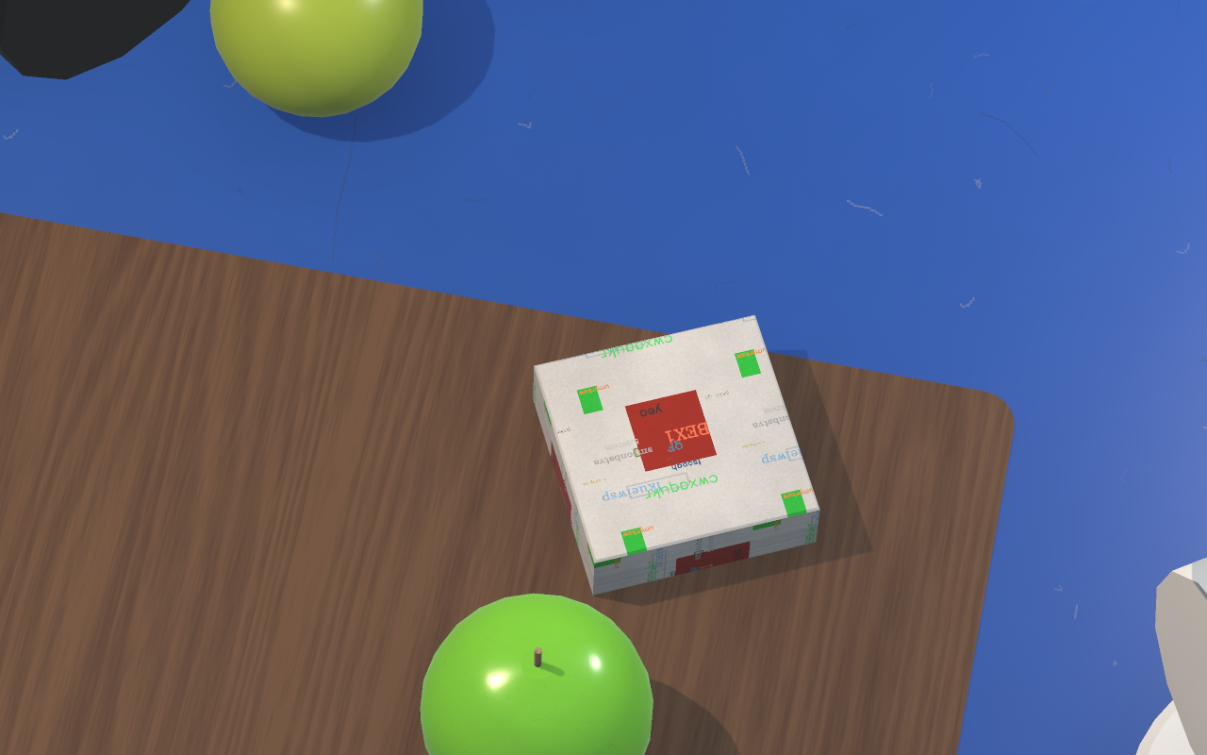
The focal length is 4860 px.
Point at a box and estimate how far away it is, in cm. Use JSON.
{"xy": [675, 454], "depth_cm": 169.7}
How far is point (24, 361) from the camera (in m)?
1.739
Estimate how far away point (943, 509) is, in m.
1.719
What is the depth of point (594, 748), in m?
1.606
